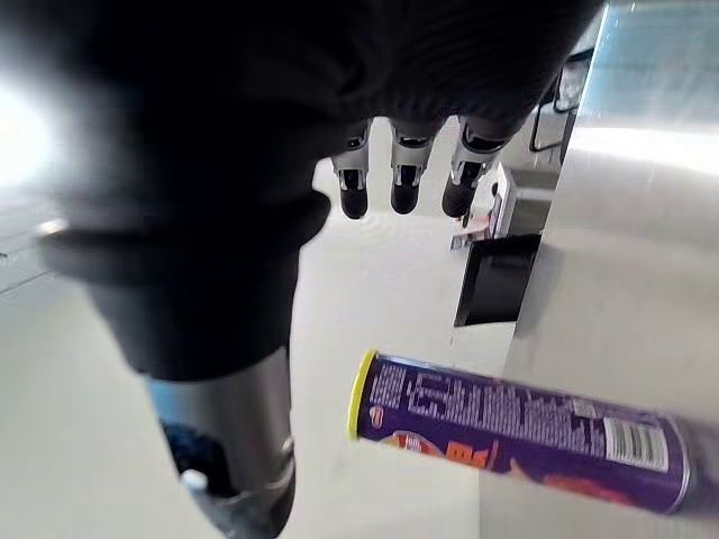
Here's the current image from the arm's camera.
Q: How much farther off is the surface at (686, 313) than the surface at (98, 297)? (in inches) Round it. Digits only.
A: 8
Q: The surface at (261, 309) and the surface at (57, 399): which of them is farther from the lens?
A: surface at (57, 399)
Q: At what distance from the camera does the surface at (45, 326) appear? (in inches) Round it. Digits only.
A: 50
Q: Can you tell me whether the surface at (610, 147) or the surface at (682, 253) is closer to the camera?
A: surface at (682, 253)
